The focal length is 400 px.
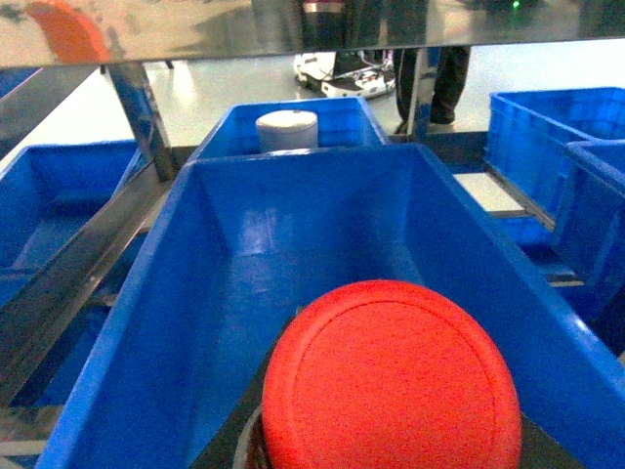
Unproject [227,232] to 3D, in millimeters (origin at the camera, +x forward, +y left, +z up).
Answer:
(641, 149, 17)

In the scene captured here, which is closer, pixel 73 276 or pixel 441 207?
pixel 441 207

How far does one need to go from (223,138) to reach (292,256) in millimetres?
339

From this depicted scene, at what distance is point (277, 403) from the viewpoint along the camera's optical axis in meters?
0.061

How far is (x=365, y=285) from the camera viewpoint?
68 millimetres

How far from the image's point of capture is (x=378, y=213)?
0.641 m

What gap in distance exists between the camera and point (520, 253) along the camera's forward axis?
1.156 feet

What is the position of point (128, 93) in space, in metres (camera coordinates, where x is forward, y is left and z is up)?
(0.909, 0.442, 0.348)

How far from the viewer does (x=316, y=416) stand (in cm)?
5.9

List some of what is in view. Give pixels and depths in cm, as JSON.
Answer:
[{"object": "red button", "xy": [391, 376], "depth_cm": 6.1}]

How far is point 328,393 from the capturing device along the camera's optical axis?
6.0 centimetres

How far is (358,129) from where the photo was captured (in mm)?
976

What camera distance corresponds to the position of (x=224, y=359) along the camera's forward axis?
0.490 metres

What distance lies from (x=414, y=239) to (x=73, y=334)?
54.3 centimetres

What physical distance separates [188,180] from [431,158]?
1.105 ft

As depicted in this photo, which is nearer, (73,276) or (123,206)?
(73,276)

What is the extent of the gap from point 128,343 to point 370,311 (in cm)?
29.2
